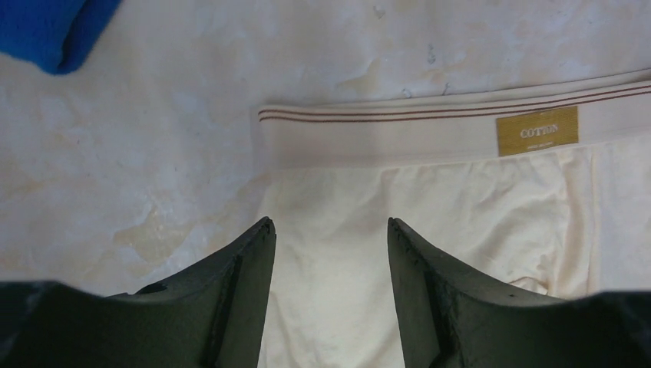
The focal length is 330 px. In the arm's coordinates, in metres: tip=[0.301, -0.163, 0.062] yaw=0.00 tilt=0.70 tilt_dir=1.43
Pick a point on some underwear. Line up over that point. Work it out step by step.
Underwear: at (509, 170)
Where the gripper would land: (321, 202)
Error right in the image: about 0.120 m
Error up in the image: about 0.018 m
Image right, in the arm's axes = (cos(yaw), sin(yaw)) = (cos(0.00), sin(0.00)) = (1.000, 0.000)
Image up, in the arm's axes = (-sin(yaw), cos(yaw)) = (0.000, 1.000)
Move = error right * image right + error up * image up = 0.120 * (1.000, 0.000) + 0.018 * (0.000, 1.000) = (0.120, 0.018) m
Target = tip + move = (0.301, -0.163) + (0.120, 0.018) = (0.421, -0.145) m
Length of the move = sqrt(0.120^2 + 0.018^2) = 0.121 m
Lined up already (within 0.02 m)? 0.121 >= 0.02, so no
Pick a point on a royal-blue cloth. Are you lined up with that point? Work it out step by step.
Royal-blue cloth: at (51, 28)
Where the gripper would land: (321, 202)
Error right in the image: about -0.117 m
Error up in the image: about 0.086 m
Image right, in the arm's axes = (cos(yaw), sin(yaw)) = (cos(0.00), sin(0.00)) = (1.000, 0.000)
Image up, in the arm's axes = (-sin(yaw), cos(yaw)) = (0.000, 1.000)
Move = error right * image right + error up * image up = -0.117 * (1.000, 0.000) + 0.086 * (0.000, 1.000) = (-0.117, 0.086) m
Target = tip + move = (0.301, -0.163) + (-0.117, 0.086) = (0.184, -0.077) m
Length of the move = sqrt((-0.117)^2 + 0.086^2) = 0.145 m
Lined up (within 0.02 m)? 0.145 >= 0.02, so no
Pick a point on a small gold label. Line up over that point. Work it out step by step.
Small gold label: at (539, 130)
Where the gripper would land: (321, 202)
Error right in the image: about 0.136 m
Error up in the image: about 0.043 m
Image right, in the arm's axes = (cos(yaw), sin(yaw)) = (cos(0.00), sin(0.00)) = (1.000, 0.000)
Image up, in the arm's axes = (-sin(yaw), cos(yaw)) = (0.000, 1.000)
Move = error right * image right + error up * image up = 0.136 * (1.000, 0.000) + 0.043 * (0.000, 1.000) = (0.136, 0.043) m
Target = tip + move = (0.301, -0.163) + (0.136, 0.043) = (0.437, -0.120) m
Length of the move = sqrt(0.136^2 + 0.043^2) = 0.143 m
Lined up already (within 0.02 m)? 0.143 >= 0.02, so no
